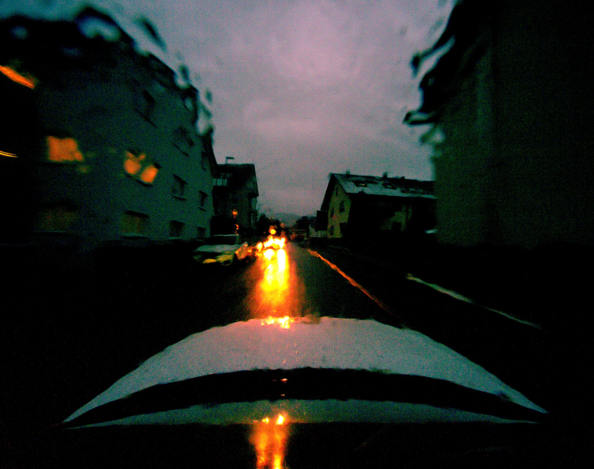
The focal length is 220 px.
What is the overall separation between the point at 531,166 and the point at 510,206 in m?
0.96

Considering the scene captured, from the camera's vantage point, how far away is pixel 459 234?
284 inches

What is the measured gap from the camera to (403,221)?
2889cm

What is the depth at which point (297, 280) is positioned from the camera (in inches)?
298

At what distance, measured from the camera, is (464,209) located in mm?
6962

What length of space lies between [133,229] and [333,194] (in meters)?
28.3

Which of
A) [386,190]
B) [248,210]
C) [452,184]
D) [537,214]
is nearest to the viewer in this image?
[537,214]

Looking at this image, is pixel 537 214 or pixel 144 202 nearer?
pixel 537 214

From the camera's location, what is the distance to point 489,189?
5799 mm

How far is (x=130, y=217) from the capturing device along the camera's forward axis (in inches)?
376

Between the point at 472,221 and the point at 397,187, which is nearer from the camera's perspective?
the point at 472,221

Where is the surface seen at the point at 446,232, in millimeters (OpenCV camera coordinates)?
(5145, -41, 7897)

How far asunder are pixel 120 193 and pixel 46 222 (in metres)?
2.66

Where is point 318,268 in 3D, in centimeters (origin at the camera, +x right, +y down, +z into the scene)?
(78, 162, 1018)

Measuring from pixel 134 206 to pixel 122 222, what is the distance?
0.95 meters

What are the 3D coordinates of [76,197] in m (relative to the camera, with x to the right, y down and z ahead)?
(-8.10, -1.28, 8.01)

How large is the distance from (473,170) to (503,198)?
1.42m

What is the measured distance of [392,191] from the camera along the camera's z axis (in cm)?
2928

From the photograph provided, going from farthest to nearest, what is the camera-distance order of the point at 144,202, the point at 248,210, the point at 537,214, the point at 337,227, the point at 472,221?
1. the point at 248,210
2. the point at 337,227
3. the point at 144,202
4. the point at 472,221
5. the point at 537,214

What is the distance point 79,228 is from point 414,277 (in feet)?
38.7

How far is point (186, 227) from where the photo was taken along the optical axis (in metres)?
14.2

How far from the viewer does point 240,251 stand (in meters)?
11.1

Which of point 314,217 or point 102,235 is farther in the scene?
point 314,217
